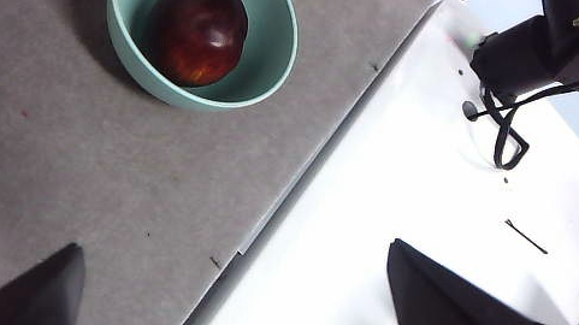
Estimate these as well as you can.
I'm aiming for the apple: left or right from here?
left

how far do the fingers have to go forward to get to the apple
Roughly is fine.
about 20 cm

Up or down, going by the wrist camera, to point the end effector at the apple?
up

